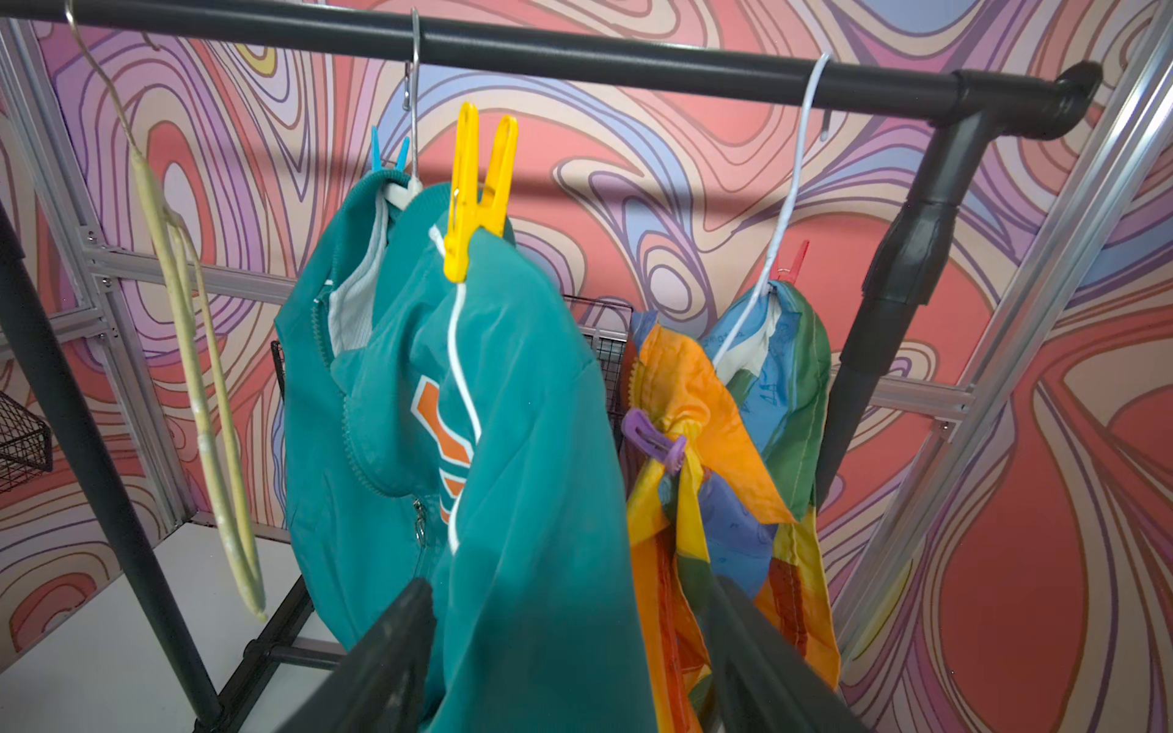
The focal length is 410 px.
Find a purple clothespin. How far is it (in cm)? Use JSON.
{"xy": [641, 431], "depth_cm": 17.6}
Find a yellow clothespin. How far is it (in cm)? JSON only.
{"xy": [470, 215], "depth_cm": 14.5}
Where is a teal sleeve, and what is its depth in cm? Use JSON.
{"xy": [547, 591], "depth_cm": 10.3}
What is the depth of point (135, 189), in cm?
56.4
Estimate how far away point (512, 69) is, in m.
0.202
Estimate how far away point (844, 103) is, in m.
0.197
